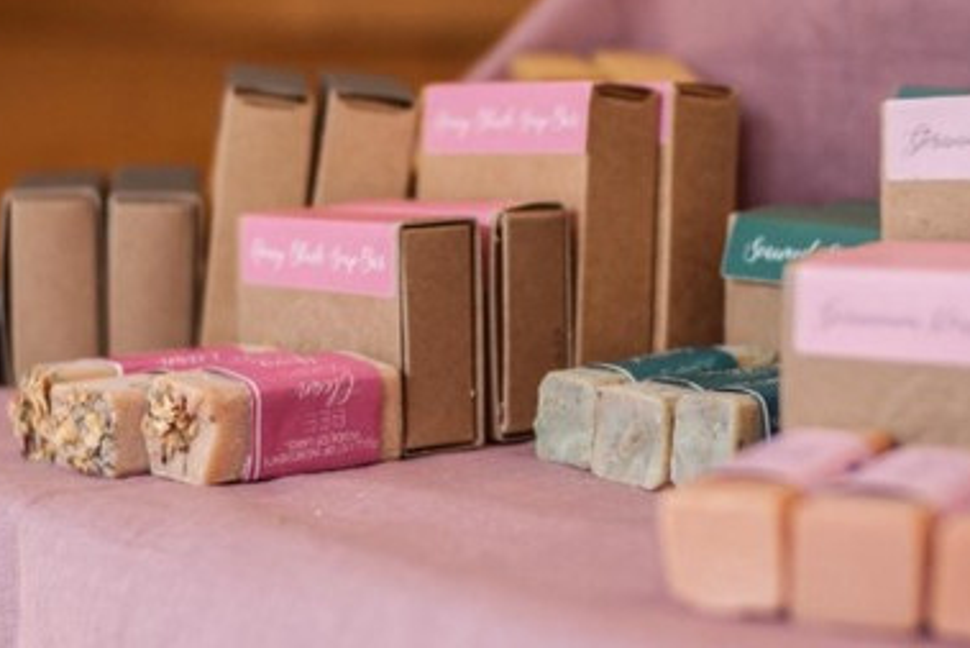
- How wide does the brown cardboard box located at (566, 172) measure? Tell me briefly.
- Roughly 8.1 cm.
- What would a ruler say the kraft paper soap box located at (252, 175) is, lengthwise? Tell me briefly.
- around 9.2 cm
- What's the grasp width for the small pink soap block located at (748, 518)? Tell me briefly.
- Maybe 3.3 cm.
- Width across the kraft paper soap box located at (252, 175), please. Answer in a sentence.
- That'd be about 3.3 cm.
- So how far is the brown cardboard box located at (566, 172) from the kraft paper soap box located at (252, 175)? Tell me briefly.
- Estimated: 11.3 cm.
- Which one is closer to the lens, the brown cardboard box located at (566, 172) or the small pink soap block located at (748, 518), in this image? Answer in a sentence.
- The small pink soap block is in front.
